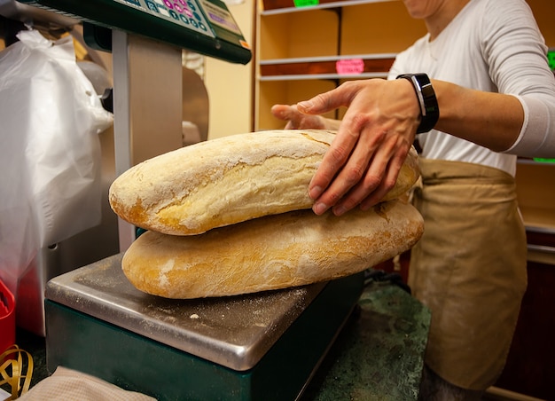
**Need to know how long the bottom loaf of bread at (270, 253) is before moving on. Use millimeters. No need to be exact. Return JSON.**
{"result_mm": 370}

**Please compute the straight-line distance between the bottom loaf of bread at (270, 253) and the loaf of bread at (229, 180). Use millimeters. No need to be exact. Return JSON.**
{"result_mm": 112}

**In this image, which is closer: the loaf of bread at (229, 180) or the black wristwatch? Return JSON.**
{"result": "loaf of bread"}

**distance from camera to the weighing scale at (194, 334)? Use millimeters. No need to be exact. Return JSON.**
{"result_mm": 519}

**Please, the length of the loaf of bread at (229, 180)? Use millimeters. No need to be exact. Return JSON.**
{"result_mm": 342}

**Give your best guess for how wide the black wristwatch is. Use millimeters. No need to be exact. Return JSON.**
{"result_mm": 23}

